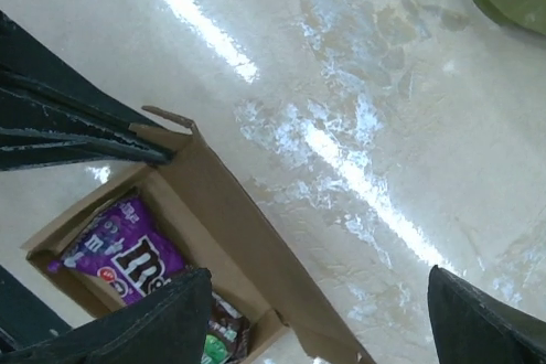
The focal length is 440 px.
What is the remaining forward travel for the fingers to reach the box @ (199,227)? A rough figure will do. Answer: 99 millimeters
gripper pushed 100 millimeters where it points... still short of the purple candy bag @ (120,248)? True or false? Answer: False
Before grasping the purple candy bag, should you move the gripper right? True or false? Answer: False
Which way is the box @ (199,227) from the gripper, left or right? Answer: Left
